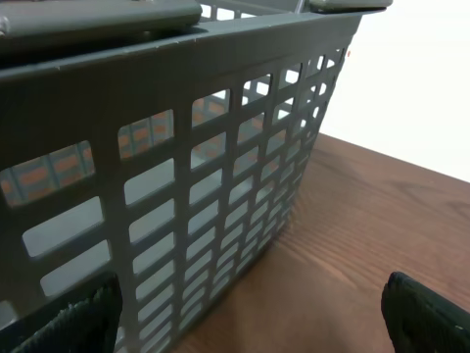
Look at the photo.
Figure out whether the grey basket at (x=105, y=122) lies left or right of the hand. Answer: Easy: left.
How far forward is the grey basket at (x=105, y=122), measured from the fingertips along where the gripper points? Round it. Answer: About 2 centimetres.
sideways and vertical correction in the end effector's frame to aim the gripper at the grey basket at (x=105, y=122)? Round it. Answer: You'd move 4 centimetres left and 5 centimetres up.
